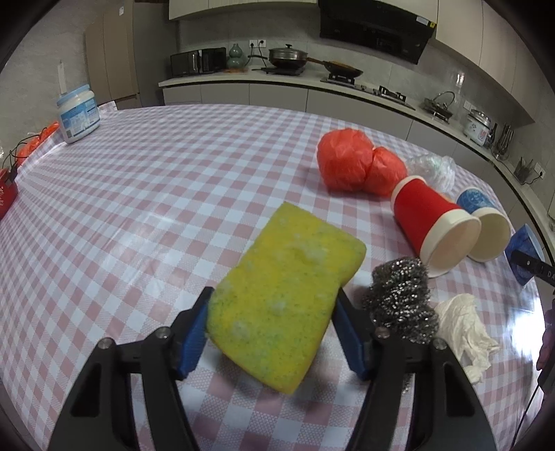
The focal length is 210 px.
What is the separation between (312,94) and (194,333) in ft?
5.125

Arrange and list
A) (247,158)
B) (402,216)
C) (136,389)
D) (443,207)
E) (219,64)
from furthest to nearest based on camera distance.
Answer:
(219,64), (247,158), (402,216), (443,207), (136,389)

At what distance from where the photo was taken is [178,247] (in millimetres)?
164

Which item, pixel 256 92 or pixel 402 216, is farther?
pixel 256 92

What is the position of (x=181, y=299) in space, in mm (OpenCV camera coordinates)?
(-64, 44, 135)

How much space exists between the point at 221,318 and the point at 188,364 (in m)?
0.034

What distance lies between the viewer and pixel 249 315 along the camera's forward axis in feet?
0.326

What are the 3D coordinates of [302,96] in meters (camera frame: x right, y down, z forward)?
(0.220, -0.987, 1.240)

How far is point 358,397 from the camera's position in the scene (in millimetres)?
96

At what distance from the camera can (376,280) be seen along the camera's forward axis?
0.121m

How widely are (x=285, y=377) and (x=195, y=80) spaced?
1936 mm

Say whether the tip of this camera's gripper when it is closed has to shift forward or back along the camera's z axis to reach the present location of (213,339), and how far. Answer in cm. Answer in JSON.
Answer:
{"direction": "back", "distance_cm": 3.5}

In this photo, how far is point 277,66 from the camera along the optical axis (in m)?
1.309

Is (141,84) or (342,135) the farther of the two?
(141,84)

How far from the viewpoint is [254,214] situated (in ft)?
0.633

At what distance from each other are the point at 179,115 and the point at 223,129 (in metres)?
0.170

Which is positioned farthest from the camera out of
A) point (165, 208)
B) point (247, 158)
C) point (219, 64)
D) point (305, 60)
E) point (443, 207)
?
point (219, 64)

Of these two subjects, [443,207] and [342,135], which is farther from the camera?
[342,135]

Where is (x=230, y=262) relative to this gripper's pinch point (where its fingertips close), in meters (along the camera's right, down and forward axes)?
(-0.031, -0.016, 0.028)

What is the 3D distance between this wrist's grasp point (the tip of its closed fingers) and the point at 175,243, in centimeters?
9.4

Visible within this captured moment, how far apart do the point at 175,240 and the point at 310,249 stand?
11.6 centimetres

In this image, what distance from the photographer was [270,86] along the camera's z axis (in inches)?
48.76

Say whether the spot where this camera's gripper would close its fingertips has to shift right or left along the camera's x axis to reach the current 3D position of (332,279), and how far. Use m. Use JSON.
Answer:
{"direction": "right", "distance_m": 0.033}

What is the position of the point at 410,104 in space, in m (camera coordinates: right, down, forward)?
(1.173, -1.123, 1.236)

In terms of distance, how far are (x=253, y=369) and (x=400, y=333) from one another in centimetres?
8.4

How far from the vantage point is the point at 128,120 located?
41.7cm

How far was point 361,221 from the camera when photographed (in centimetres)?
19.5
